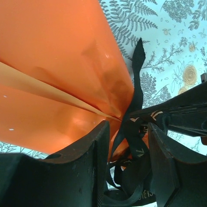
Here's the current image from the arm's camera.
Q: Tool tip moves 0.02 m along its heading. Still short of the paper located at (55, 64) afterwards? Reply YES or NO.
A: YES
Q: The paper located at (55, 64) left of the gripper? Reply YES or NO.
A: YES
